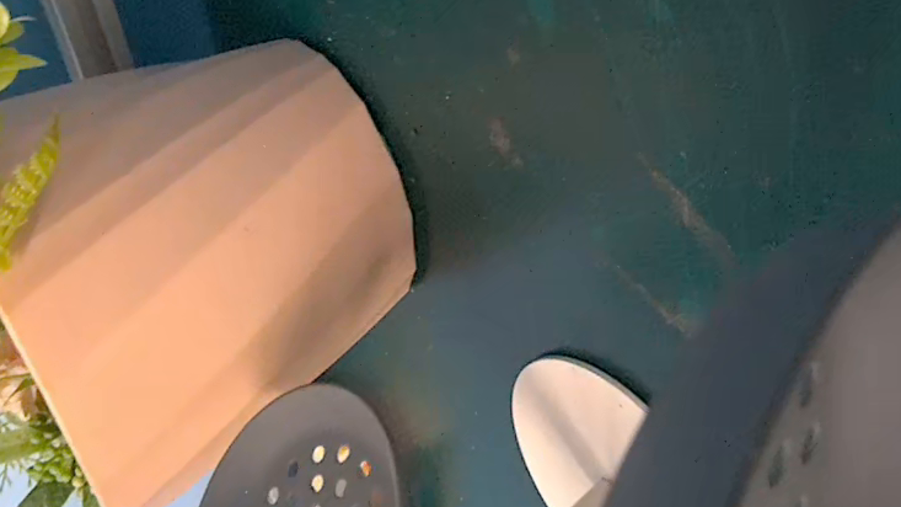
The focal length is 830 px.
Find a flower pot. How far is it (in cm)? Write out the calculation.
Position in the image: (214, 251)
Edge pixels: (15, 342), (384, 145)
Span in the image = √((384 − 15)² + (342 − 145)²) = 418 px
Actual span ≈ 18.0 cm
Depth = focal length × actual span ÷ span in the image = 830 × 18.0 ÷ 418 = 35.7 cm
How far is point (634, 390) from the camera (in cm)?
34.6
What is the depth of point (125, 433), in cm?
33.4
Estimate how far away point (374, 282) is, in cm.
42.6
